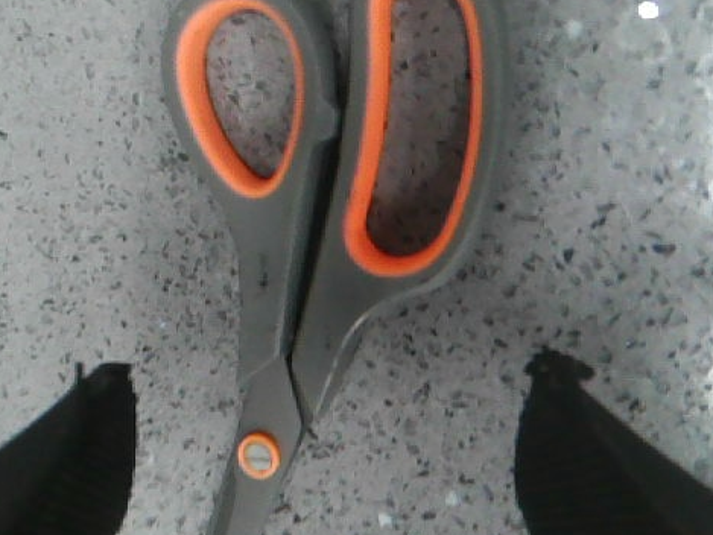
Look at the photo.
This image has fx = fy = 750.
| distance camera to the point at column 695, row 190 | 5.9 in |
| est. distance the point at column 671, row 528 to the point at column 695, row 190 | 3.5 in |
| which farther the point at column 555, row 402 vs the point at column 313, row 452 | the point at column 313, row 452 |
